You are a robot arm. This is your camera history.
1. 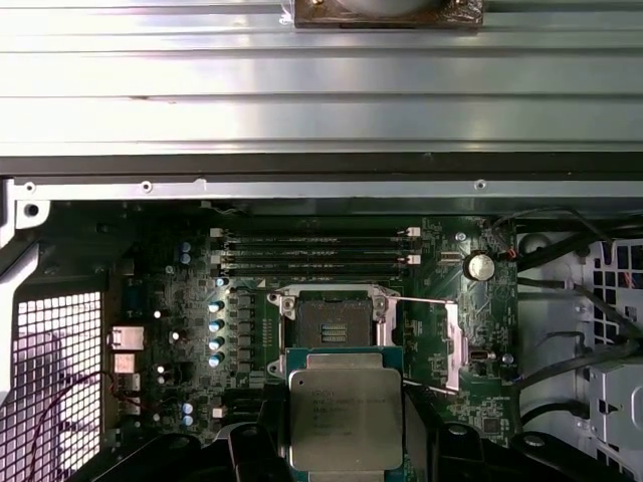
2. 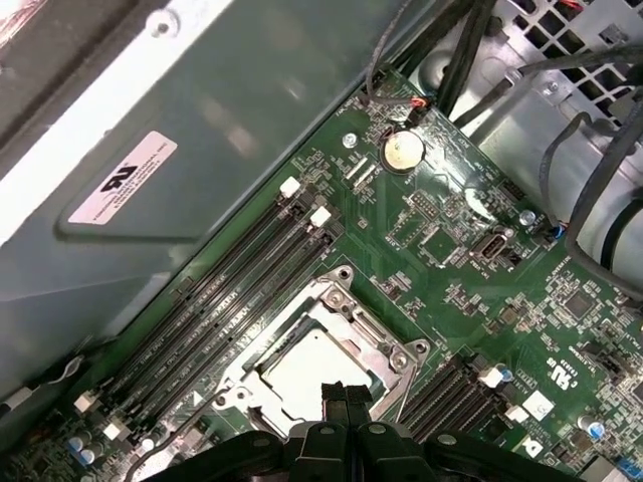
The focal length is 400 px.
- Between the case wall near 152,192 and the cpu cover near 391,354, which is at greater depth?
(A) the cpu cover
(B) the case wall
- A
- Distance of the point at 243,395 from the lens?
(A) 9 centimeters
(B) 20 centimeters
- B
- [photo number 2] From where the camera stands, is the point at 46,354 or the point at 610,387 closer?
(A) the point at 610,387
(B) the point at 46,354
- B
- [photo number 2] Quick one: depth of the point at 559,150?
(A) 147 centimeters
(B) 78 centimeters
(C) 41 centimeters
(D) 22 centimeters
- D
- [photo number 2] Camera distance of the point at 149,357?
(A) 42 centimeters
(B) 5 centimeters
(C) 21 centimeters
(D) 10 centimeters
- C
